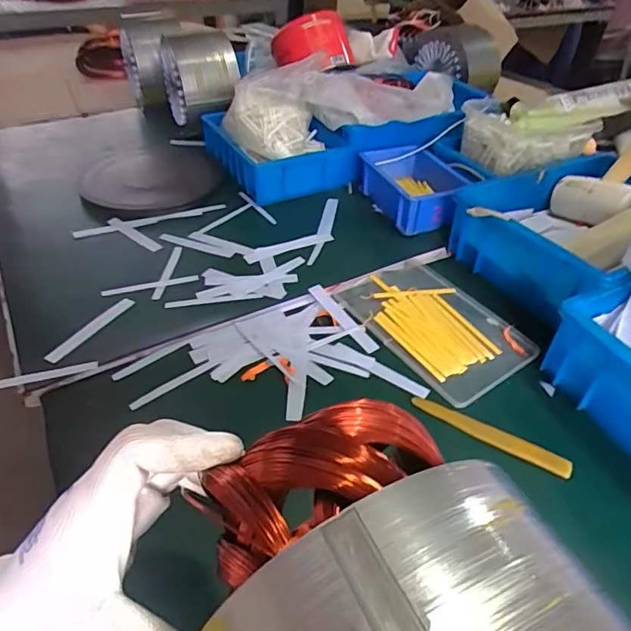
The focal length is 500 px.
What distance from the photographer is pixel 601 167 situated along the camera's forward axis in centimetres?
64.5

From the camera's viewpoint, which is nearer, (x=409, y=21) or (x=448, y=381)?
(x=448, y=381)

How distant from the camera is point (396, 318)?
1.657 ft

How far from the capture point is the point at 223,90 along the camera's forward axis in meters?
0.742

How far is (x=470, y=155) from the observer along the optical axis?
0.665 meters

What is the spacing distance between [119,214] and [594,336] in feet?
1.798

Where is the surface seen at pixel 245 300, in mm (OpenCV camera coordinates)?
(-72, -16, 516)

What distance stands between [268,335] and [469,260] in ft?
0.869

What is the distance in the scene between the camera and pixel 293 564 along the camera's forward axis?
0.159m

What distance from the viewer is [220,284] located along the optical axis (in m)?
0.535

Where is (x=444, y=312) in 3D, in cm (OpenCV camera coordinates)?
(13.4, -0.4, 51.8)

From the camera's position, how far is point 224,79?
76.9cm

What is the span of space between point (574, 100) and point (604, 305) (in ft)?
1.104

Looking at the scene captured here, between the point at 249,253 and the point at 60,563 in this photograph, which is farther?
the point at 249,253

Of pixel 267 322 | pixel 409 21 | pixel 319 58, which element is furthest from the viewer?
pixel 409 21

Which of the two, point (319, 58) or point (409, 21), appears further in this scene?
point (409, 21)

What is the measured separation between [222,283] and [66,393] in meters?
0.184

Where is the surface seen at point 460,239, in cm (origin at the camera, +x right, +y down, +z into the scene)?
(17.1, -8.9, 58.7)

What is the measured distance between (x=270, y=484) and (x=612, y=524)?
29.7 cm

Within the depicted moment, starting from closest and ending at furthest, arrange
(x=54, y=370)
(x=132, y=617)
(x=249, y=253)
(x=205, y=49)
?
(x=132, y=617) < (x=54, y=370) < (x=249, y=253) < (x=205, y=49)

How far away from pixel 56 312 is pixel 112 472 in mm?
346

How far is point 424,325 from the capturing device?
1.629 feet

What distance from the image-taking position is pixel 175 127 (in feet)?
2.796
